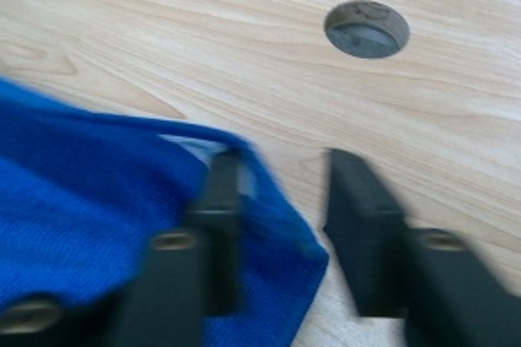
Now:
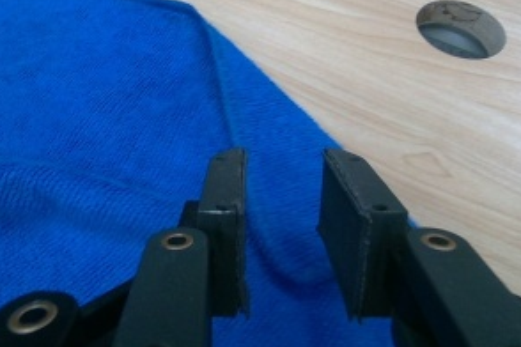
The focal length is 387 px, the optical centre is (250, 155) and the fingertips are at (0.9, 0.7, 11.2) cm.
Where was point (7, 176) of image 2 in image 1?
out of view
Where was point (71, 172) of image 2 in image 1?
out of view
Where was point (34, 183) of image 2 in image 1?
out of view
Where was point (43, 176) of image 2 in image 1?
out of view
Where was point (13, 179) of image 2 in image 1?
out of view
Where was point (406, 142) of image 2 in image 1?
[304, 147]
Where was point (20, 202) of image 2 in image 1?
out of view
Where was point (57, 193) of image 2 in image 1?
out of view
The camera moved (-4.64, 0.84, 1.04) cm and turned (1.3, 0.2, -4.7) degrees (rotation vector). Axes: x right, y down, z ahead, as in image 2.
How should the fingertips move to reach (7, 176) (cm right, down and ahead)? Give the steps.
In image 1: out of view, so can't triangulate
Estimated depth ≈ 14.9 cm
Right of the camera = (x - centre x) × depth / focal length = (7 - 250) × 14.9 / 387 = -9.4 cm
Down from the camera = (y - centre y) × depth / focal length = (176 - 155) × 14.9 / 387 = 0.8 cm
From the fingertips = (right, down, depth) - fingertips = (-9.4, 0.8, 14.9) - (0.9, 0.7, 11.2) = (-10.3, 0.1, 3.7) cm
Between the fingers? no
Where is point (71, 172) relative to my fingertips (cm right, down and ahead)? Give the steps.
In image 1: out of view, so can't triangulate
Estimated depth ≈ 15.9 cm
Right of the camera = (x - centre x) × depth / focal length = (71 - 250) × 15.9 / 387 = -7.4 cm
Down from the camera = (y - centre y) × depth / focal length = (172 - 155) × 15.9 / 387 = 0.7 cm
From the fingertips = (right, down, depth) - fingertips = (-7.4, 0.7, 15.9) - (0.9, 0.7, 11.2) = (-8.3, 0.0, 4.7) cm
Between the fingers? no
